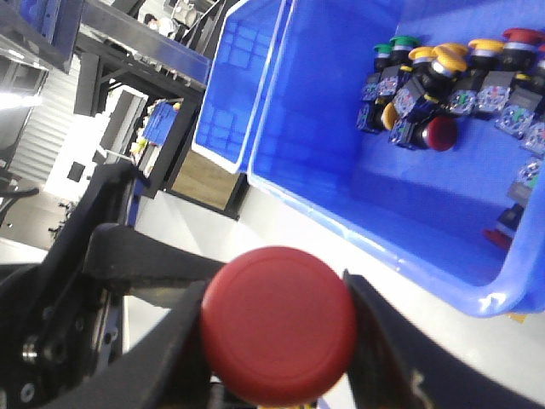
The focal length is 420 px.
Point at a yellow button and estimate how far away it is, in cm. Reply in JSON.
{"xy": [451, 60], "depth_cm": 42.7}
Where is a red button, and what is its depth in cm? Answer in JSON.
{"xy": [278, 315], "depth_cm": 9.7}
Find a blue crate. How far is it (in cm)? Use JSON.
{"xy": [254, 25], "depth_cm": 94.5}
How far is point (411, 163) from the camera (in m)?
0.52
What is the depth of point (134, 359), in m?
0.08
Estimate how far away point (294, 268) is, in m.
0.10
